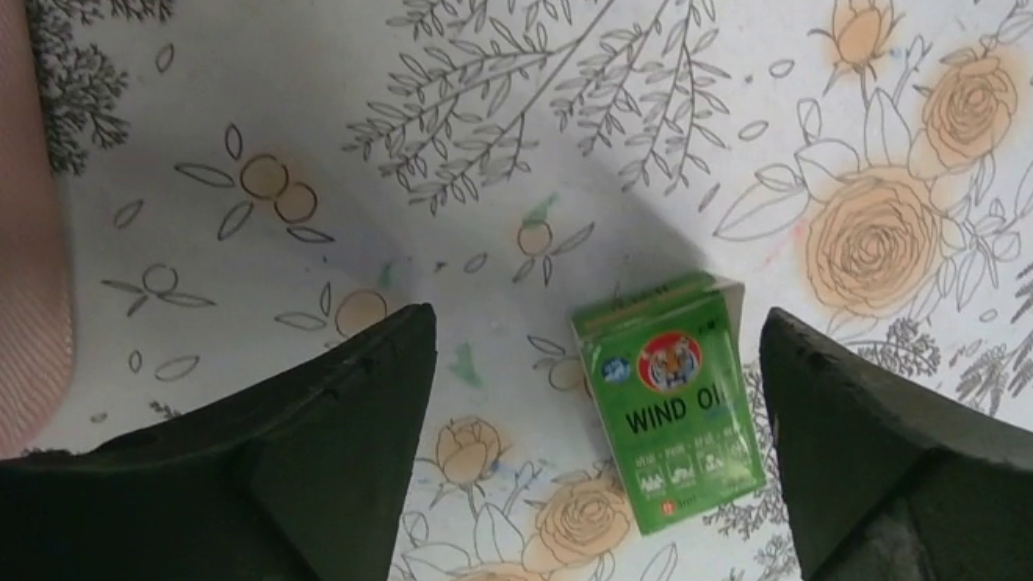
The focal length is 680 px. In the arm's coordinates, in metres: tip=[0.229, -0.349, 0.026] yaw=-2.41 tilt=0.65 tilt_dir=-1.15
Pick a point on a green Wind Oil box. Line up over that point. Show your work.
Green Wind Oil box: at (656, 337)
Going straight down, the gripper lands at: (585, 307)
Gap right in the picture ≈ 0.014 m
Gap up in the picture ≈ -0.004 m
Picture right, in the arm's axes = (cos(yaw), sin(yaw)) = (cos(-2.41), sin(-2.41)) = (-0.744, -0.668)
Picture up, in the arm's axes = (-sin(yaw), cos(yaw)) = (0.668, -0.744)
Move = gap right · picture right + gap up · picture up = 0.014 · (-0.744, -0.668) + (-0.004) · (0.668, -0.744) = (-0.013, -0.006) m
Target = tip + move = (0.229, -0.349) + (-0.013, -0.006) = (0.216, -0.355) m
Length of the move = √((-0.013)² + (-0.006)²) = 0.014 m
Lined up before the move (within 0.02 m)? 0.014 < 0.02, so yes
